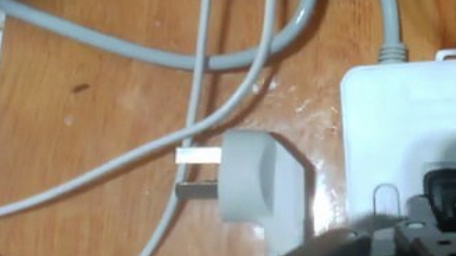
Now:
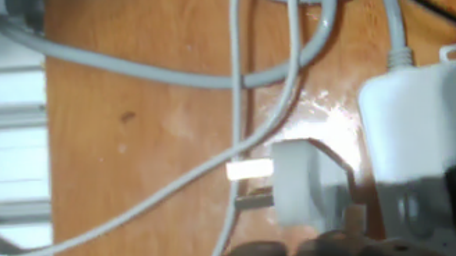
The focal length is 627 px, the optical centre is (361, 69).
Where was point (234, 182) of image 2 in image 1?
[181, 169]
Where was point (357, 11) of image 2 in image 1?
[341, 8]
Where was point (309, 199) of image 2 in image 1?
[258, 195]
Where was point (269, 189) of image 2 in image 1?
[216, 180]
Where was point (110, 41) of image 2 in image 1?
[77, 8]
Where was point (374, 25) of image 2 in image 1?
[357, 24]
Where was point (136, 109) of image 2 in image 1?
[92, 81]
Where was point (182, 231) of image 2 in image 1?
[119, 220]
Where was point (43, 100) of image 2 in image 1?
out of view
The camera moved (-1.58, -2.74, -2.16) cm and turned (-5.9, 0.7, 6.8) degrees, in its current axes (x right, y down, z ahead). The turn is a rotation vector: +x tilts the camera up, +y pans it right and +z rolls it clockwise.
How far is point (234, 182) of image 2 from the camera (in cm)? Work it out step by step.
Same point in image 1: (181, 169)
Lens distortion: small
Corrected for the turn = (181, 169) rotated by (5.9, -0.7, -6.8) degrees = (184, 125)
Shift in y = 125 − 182 = -57 px
Pixels from centre = 125 − 69 = 56 px
Depth = (focal length × move down − pixels from centre × move ahead) ÷ shift = (627 × (-2.74) − 56 × (-2.16)) ÷ (-57) = (-1717.98 − (-120.96)) ÷ (-57) = -1597.02 ÷ (-57) = 28.0 cm
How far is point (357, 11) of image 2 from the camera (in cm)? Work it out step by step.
Same point in image 1: (341, 8)
Lens distortion: small
Corrected for the turn = (341, 8) rotated by (5.9, -0.7, -6.8) degrees = (322, -55)
Shift in y = -55 − 11 = -66 px
Pixels from centre = -55 − 69 = -124 px
Depth = (focal length × move down − pixels from centre × move ahead) ÷ shift = (627 × (-2.74) − (-124) × (-2.16)) ÷ (-66) = (-1717.98 − 267.84) ÷ (-66) = -1985.82 ÷ (-66) = 30.1 cm
